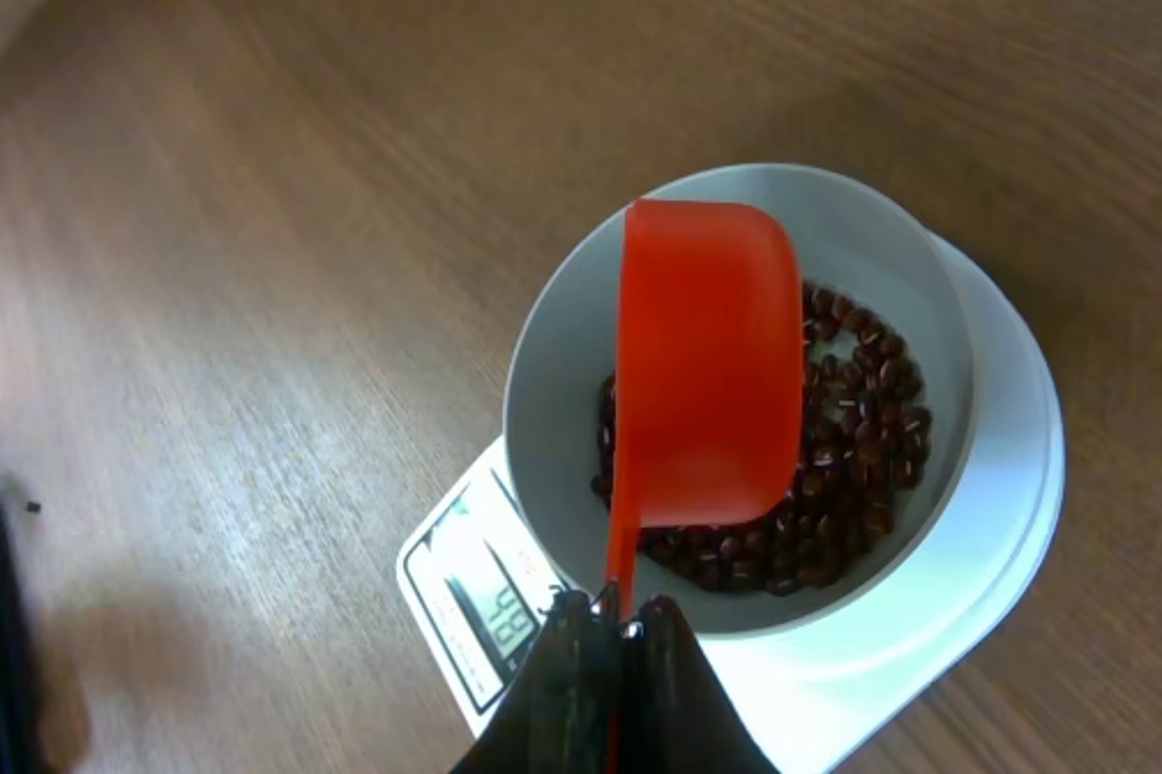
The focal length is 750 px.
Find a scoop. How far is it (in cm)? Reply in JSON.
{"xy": [711, 358], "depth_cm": 10.1}
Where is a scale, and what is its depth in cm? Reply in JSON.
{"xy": [849, 666], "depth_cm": 19.6}
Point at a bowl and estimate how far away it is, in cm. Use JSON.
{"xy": [863, 247], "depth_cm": 19.8}
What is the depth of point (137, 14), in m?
0.610
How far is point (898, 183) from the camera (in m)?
0.275
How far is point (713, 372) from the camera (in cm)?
10.1
